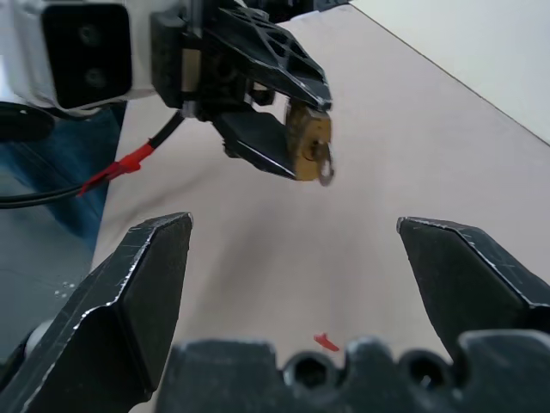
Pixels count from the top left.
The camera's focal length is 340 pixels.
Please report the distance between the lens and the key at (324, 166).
12.2 centimeters
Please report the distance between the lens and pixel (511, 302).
6.1 centimeters
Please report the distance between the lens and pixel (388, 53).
43.8 centimeters
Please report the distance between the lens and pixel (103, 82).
13.4 centimeters
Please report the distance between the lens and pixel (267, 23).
12.5 centimeters
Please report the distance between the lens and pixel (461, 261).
7.3 centimeters
